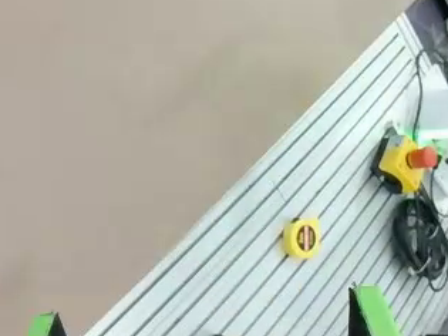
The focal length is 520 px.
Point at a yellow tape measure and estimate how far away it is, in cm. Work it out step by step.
Position in the image: (302, 238)
Edges: (300, 218), (300, 258)
Size in the image = 258 - 218 = 40 px
Physical size ≈ 5.8 cm
Depth = focal length · physical size / size in the image = 520 · 5.8 / 40 = 75.4 cm
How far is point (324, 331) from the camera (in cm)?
78.5
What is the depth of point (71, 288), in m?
0.44
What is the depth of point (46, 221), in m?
0.43
